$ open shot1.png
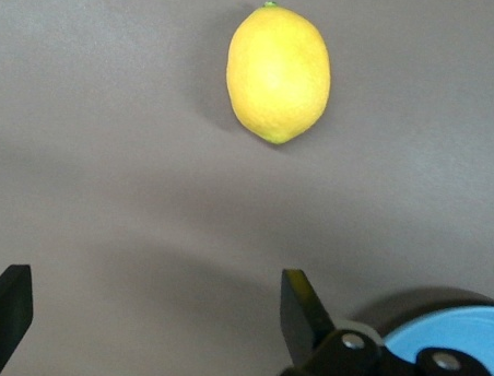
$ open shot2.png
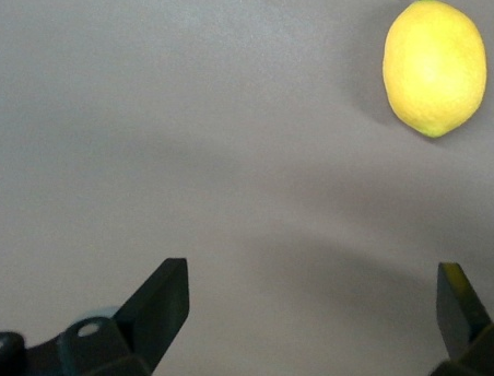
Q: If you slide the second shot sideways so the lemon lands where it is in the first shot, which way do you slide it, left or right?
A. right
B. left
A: B. left
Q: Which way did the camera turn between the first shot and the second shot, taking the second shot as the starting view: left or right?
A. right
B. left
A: A. right
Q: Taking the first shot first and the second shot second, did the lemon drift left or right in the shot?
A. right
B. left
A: A. right
